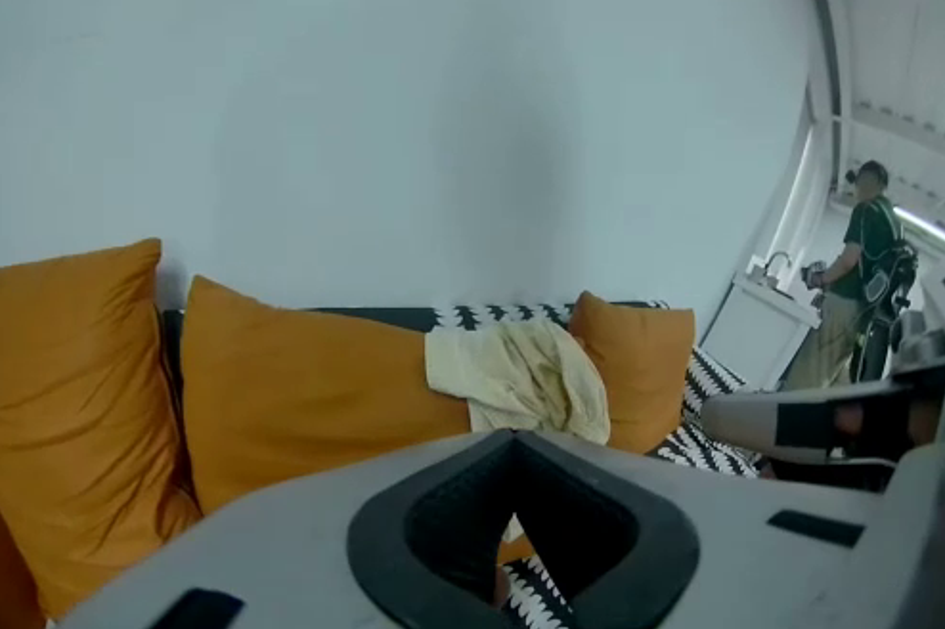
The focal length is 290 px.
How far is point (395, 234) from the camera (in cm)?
39.7
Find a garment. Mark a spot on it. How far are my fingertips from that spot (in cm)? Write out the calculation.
Where the fingertips would meet: at (527, 429), depth ≈ 11.0 cm
Garment: at (519, 375), depth ≈ 30.4 cm
Forward = object depth - fingertip depth = 30.4 - 11.0 = 19.4 cm
Right of the fingertips ≈ 0.5 cm
Down from the fingertips ≈ 3.1 cm
Distance = √(forward² + right² + down²) = √(19.4² + 0.5² + 3.1²) = 19.7 cm
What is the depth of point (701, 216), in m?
0.83
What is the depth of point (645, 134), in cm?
54.3
